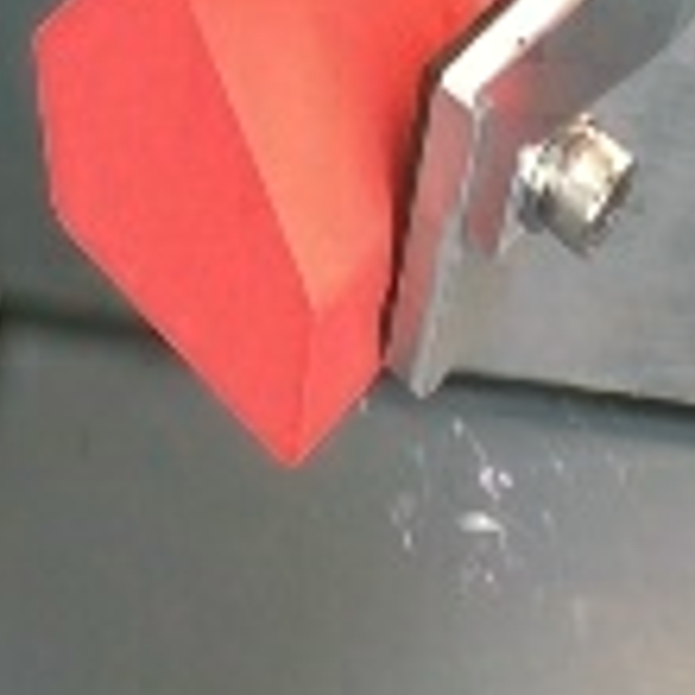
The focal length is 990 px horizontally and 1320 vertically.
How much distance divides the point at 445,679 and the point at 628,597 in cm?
6.6

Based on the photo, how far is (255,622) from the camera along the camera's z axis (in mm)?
308

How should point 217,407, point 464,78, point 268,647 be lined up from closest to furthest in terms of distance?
point 464,78 < point 268,647 < point 217,407

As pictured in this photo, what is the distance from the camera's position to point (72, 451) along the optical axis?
330 millimetres

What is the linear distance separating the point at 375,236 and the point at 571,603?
218mm

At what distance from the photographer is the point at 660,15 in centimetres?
10.8

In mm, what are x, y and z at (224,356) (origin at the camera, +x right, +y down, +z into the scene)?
(-18, 1, 142)

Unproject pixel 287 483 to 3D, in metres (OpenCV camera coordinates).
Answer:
(-0.021, 0.034, 0.335)

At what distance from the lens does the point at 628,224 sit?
1.161 ft

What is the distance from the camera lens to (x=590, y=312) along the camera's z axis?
35.6cm

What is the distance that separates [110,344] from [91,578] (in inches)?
2.87

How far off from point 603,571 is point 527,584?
0.026 meters

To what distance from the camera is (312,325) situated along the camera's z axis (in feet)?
0.419

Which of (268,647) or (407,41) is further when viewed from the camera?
(268,647)

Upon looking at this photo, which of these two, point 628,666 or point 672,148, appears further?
point 672,148

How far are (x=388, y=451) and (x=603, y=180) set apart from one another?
0.762ft

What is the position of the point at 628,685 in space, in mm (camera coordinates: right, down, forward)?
(85, 78, 314)

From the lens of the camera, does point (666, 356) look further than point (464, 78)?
Yes

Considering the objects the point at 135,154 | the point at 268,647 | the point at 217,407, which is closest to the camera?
the point at 135,154

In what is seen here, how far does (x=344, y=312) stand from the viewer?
5.17 inches

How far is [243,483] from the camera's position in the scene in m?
0.333

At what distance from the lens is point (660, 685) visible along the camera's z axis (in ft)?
1.034

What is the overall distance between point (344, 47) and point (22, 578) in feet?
0.719
